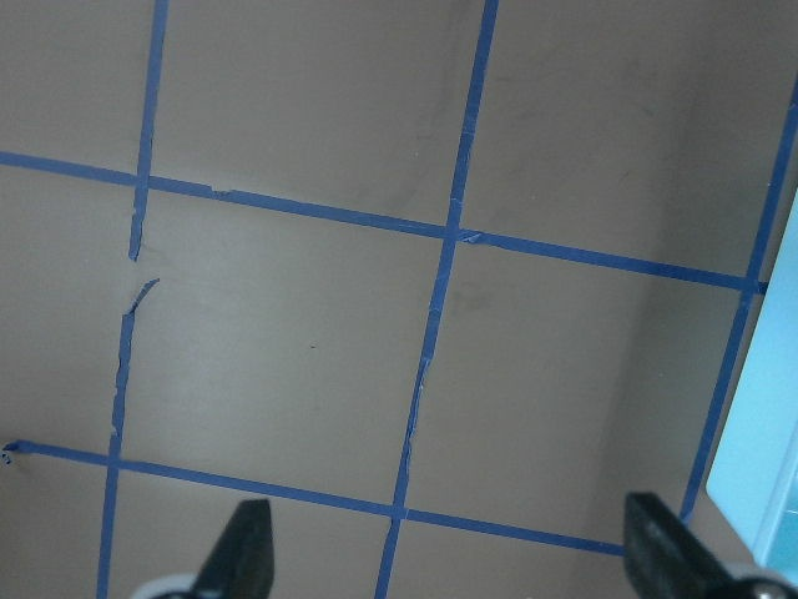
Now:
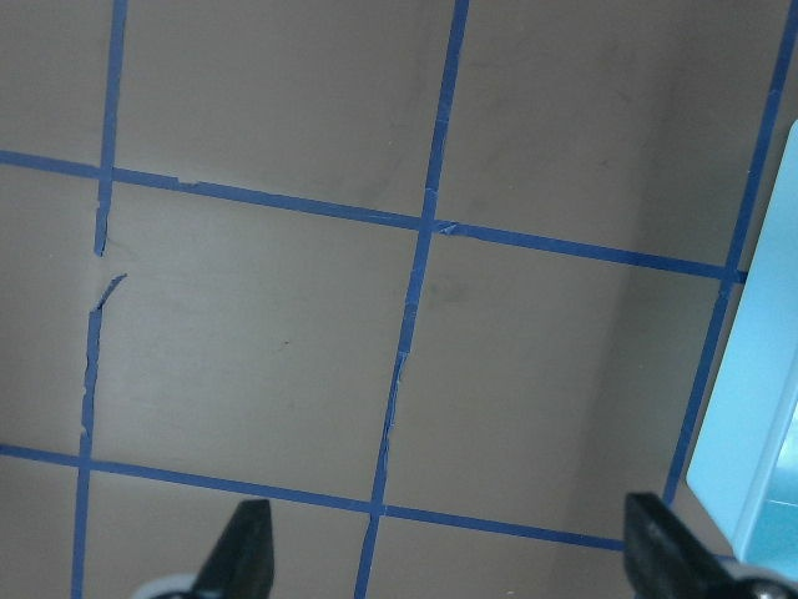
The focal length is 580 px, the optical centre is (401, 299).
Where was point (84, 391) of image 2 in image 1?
[115, 392]
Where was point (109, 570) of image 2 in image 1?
[134, 569]
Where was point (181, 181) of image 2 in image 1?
[214, 189]
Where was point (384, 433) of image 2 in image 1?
[407, 437]
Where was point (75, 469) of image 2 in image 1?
[104, 468]
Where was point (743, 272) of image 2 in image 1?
[764, 283]
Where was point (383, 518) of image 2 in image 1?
[404, 522]
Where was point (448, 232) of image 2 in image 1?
[472, 241]
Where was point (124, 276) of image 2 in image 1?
[156, 280]
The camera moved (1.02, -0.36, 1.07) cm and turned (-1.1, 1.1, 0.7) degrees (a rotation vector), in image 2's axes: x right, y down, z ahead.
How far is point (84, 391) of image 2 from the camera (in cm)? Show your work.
Same point in image 1: (115, 392)
Lens distortion: small
Without the rotation = (115, 392) rotated by (1.1, -1.1, -0.7) degrees = (103, 385)
Shift in x = 103 − 84 = 19 px
Pixels from centre = 103 − 401 = -298 px
Depth = (focal length × move right − pixels from centre × move ahead) ÷ shift = (580 × 1.02 − (-298) × 1.07) ÷ 19 = (591.6 − (-318.86)) ÷ 19 = 910.46 ÷ 19 = 47.9 cm
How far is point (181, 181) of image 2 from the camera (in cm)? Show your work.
Same point in image 1: (214, 189)
Lens distortion: small
Without the rotation = (214, 189) rotated by (1.1, -1.1, -0.7) degrees = (199, 179)
Shift in x = 199 − 181 = 18 px
Pixels from centre = 199 − 401 = -202 px
Depth = (focal length × move right − pixels from centre × move ahead) ÷ shift = (580 × 1.02 − (-202) × 1.07) ÷ 18 = (591.6 − (-216.14)) ÷ 18 = 807.74 ÷ 18 = 44.9 cm
